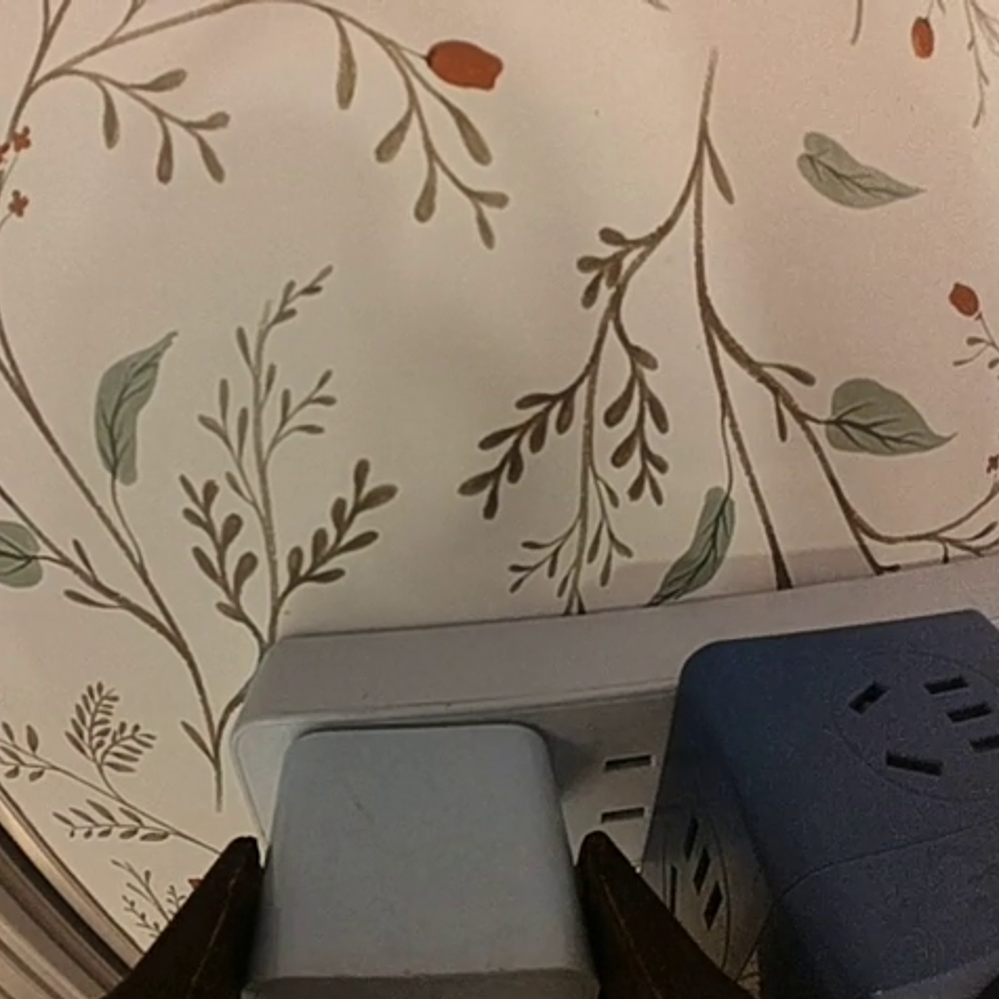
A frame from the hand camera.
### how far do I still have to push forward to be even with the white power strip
2.3 cm

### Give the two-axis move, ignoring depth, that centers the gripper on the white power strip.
right 2.7 cm; up 1.7 cm

